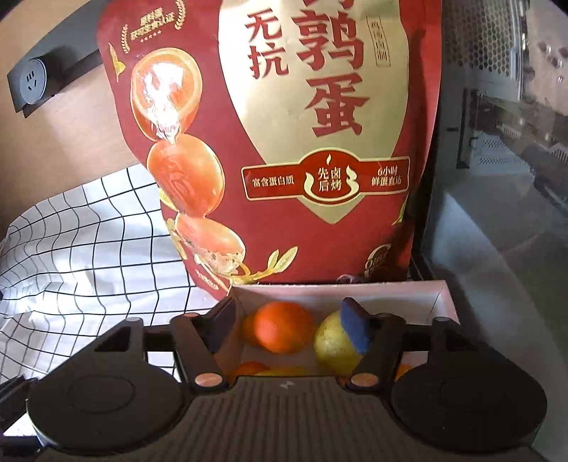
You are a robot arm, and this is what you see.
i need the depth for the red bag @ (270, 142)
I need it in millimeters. 163
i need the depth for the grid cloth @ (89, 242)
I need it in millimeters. 308
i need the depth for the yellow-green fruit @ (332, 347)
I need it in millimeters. 188
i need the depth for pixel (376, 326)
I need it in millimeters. 94
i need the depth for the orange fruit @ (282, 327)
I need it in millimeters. 207
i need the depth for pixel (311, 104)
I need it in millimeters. 145
